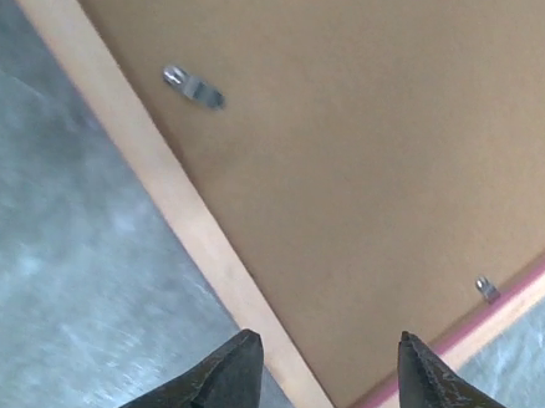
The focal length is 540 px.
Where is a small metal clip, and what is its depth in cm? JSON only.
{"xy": [192, 87], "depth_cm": 19.3}
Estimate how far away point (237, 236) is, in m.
0.22
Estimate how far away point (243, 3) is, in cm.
19.4
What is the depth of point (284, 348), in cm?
23.6
